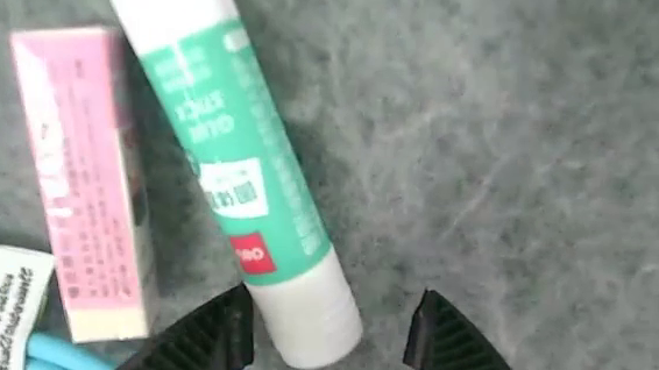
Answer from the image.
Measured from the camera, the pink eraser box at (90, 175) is 9.4 centimeters away.
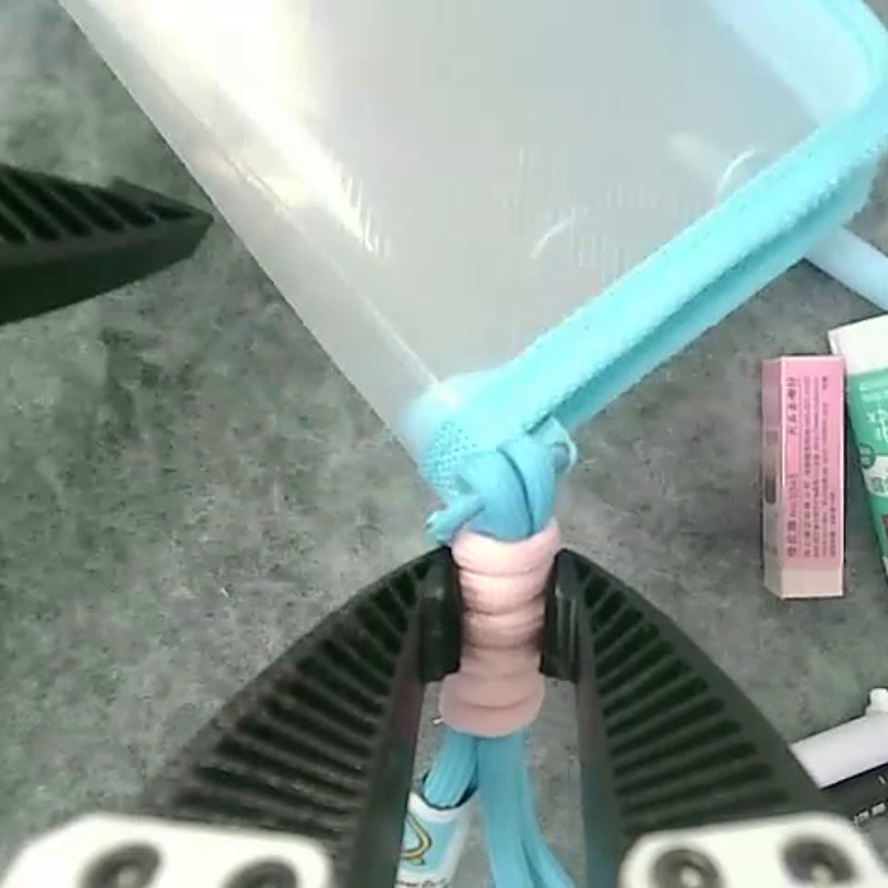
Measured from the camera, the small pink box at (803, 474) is 20.2 centimeters away.
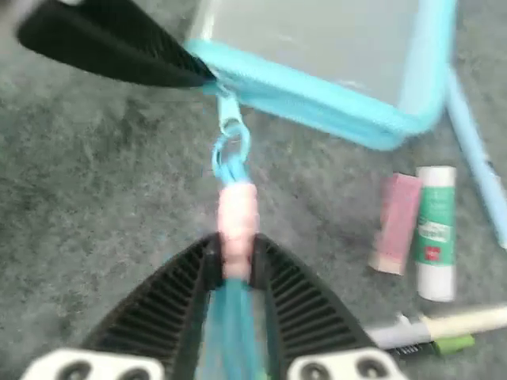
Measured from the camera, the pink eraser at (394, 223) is 21.0 centimeters away.
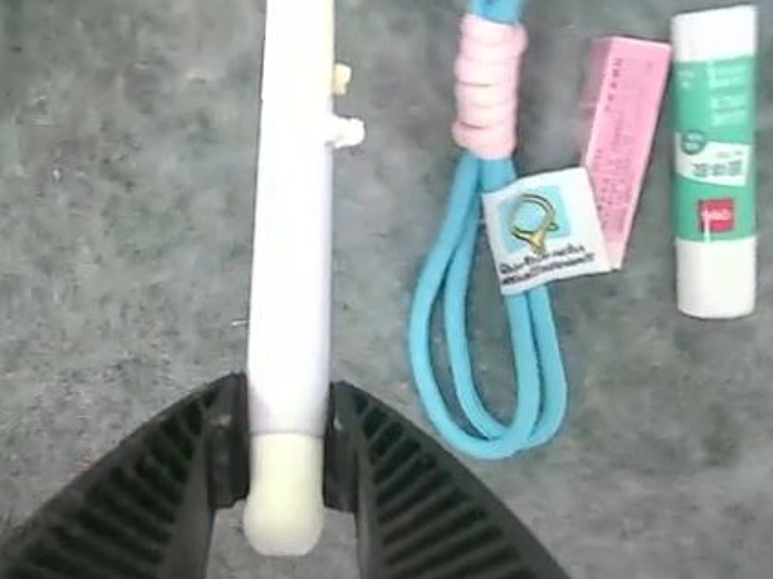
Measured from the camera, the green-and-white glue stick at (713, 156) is 21.4 centimeters away.
